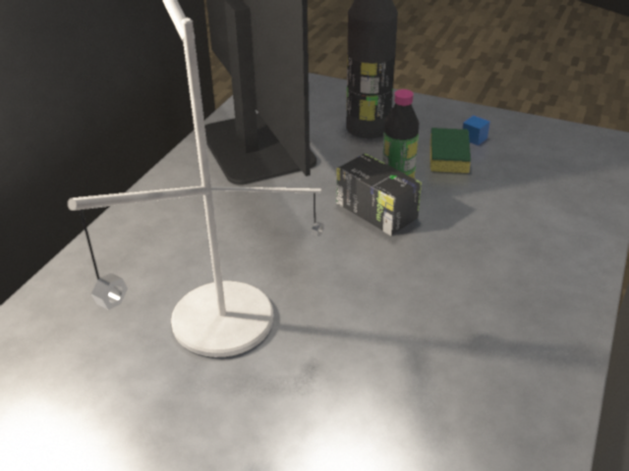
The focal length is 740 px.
Pick the farther one: the nut @ [109, 290] or the bottle @ [401, 134].
the bottle
How far away does the monitor @ [262, 88] sit from the point where this was shot (meters)? Round it.
~1.2 meters
how far behind the spot at [172, 289], depth-wise, is the spot at [233, 118] (meters)? Round it.
~0.4 meters
Depth estimate for the spot at [28, 128], please. Measure in meters. Round it.
~1.2 meters
Does the spot at [357, 80] appear closer to the camera than the box @ [378, 193] in this picture?
no
From the nut @ [109, 290], how far is the box @ [378, 193] (meters)? Round it.
~0.5 meters
